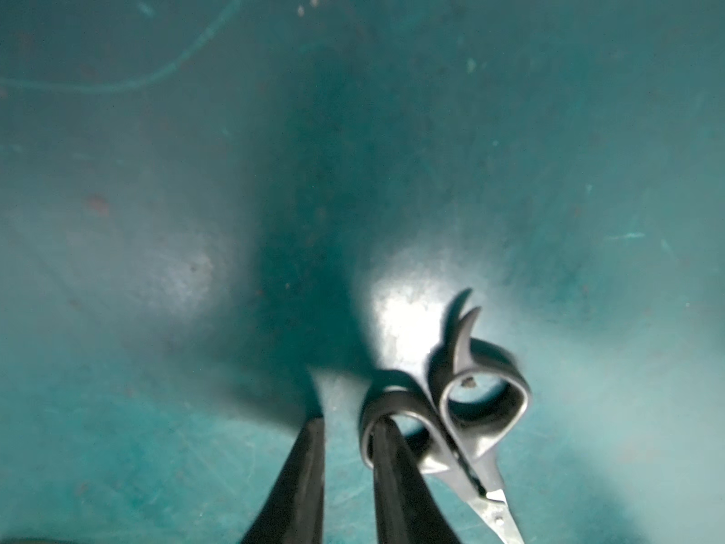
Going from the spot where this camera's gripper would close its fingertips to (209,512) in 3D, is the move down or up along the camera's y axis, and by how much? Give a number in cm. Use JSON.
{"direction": "down", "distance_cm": 3.3}

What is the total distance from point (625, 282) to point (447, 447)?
67 mm

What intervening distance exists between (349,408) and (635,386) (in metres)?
0.095

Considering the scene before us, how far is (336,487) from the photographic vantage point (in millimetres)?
112

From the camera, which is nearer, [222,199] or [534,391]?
[222,199]

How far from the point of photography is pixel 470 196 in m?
0.067

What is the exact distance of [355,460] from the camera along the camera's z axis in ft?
0.346

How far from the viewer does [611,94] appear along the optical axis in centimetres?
6.1

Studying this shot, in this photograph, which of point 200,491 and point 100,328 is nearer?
point 100,328

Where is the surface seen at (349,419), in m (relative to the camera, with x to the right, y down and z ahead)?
(-0.004, 0.042, 0.095)

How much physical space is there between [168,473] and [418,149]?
0.382 feet

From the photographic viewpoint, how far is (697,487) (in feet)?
0.476

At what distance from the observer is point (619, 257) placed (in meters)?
0.079

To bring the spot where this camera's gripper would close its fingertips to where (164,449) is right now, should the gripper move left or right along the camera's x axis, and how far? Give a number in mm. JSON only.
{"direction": "left", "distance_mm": 57}

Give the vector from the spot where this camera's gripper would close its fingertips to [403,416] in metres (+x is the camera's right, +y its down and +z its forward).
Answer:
(0.016, -0.007, -0.002)

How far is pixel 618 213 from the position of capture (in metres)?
0.073

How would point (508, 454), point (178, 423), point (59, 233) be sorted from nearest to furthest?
point (59, 233), point (178, 423), point (508, 454)

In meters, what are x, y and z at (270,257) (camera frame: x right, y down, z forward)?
(-0.021, -0.003, 0.067)

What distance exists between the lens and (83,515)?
0.102 meters

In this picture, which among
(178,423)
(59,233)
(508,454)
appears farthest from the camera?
(508,454)

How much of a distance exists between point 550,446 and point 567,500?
4.4cm

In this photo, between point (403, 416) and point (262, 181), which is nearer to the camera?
point (262, 181)

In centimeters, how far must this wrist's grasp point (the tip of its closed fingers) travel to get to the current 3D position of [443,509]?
6.1

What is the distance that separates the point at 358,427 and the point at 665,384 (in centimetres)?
10.4

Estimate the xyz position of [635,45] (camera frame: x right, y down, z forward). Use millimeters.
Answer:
(50, -39, 57)

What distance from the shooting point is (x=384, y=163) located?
2.39 inches
